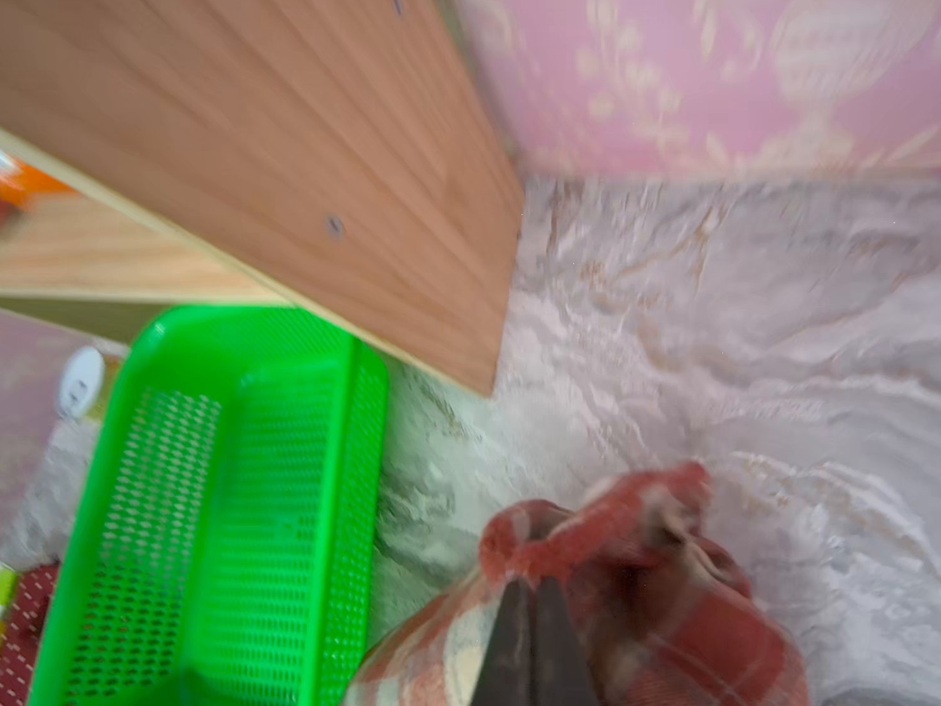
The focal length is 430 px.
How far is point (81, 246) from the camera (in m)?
0.261
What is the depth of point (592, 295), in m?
0.382
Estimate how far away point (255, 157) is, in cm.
16.3
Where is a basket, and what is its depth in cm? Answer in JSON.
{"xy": [210, 613], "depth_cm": 40.6}
